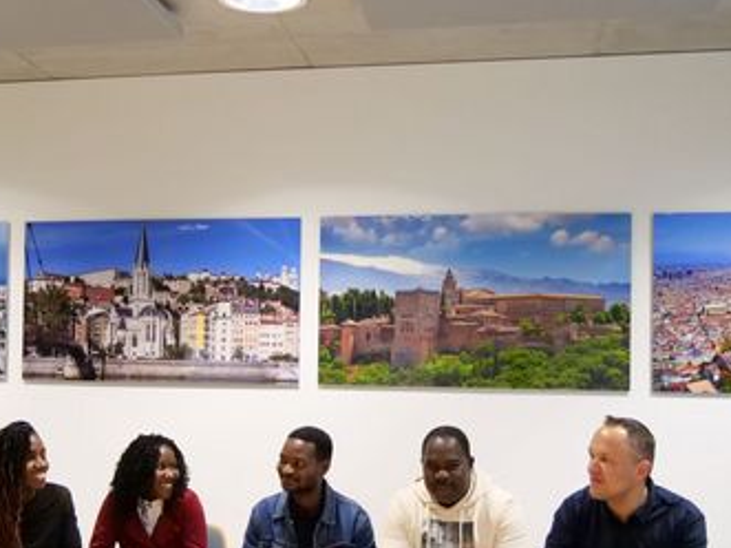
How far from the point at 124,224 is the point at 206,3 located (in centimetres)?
134

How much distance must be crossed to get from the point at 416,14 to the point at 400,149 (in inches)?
43.6

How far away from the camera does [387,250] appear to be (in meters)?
4.86

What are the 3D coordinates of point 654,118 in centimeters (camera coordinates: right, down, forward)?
(119, -64, 477)

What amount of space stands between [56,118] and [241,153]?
36.5 inches

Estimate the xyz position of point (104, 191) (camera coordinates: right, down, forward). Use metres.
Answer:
(-1.22, -0.39, 5.06)

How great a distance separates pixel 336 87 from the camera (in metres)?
4.95

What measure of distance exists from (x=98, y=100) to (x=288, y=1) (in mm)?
1459

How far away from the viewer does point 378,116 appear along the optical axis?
193 inches

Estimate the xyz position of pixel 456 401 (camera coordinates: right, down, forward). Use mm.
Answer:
(386, 551, 4782)

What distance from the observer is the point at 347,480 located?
15.8 feet

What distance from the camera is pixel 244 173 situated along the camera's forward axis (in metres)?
4.99

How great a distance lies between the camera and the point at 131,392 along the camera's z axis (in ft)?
16.3

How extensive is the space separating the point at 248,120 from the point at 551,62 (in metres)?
1.34

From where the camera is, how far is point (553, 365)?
473 cm

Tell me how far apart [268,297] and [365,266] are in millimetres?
462

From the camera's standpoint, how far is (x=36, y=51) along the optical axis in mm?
4640

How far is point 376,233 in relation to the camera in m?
4.87
